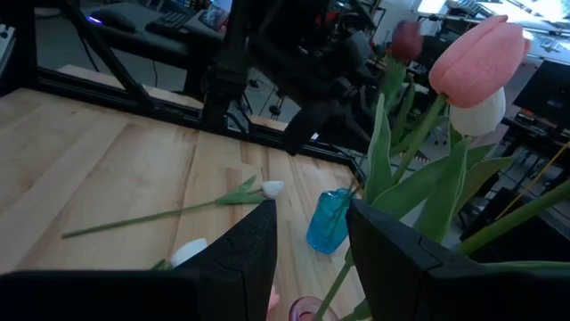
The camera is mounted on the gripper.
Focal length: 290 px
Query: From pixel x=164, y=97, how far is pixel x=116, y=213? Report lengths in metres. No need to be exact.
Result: 0.41 m
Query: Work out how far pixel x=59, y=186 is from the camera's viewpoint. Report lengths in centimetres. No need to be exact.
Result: 38 cm
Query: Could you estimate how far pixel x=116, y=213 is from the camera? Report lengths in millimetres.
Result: 374 mm
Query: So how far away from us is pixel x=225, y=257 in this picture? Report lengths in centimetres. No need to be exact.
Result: 6 cm
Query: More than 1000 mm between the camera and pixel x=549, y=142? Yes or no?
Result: yes
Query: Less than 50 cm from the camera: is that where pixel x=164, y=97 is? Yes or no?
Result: no
